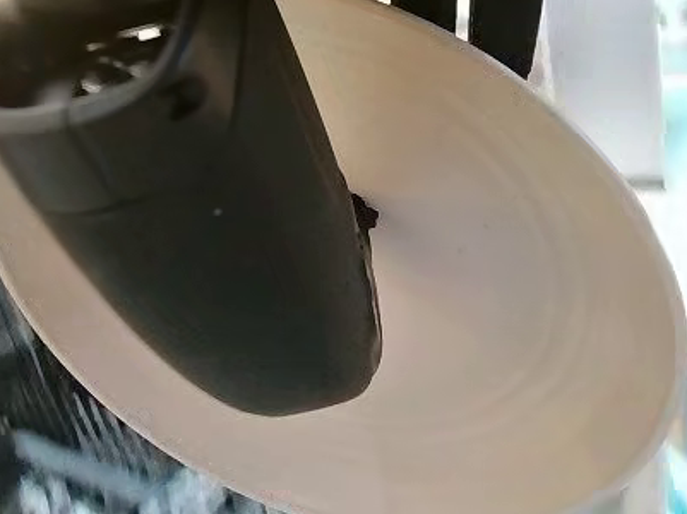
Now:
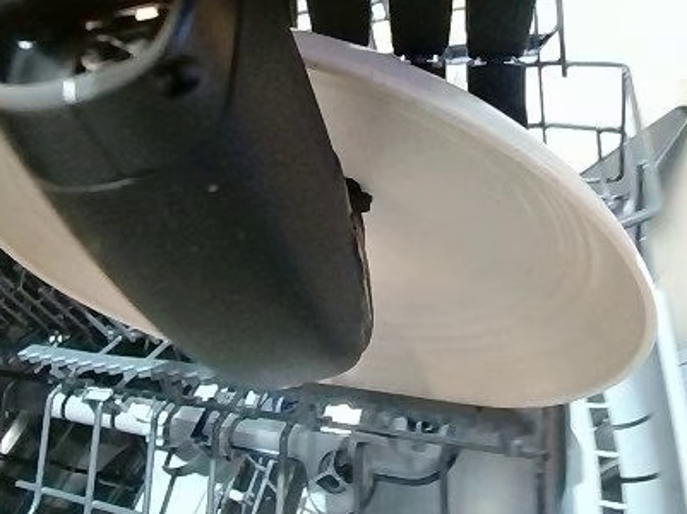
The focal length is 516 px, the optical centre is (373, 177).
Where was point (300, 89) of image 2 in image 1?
on the gripper
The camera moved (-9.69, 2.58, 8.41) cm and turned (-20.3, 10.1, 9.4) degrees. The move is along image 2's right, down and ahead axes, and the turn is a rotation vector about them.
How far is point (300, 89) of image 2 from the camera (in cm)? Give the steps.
In image 1: it moves with the camera, so can't triangulate
Depth by eye ≈ 7.1 cm
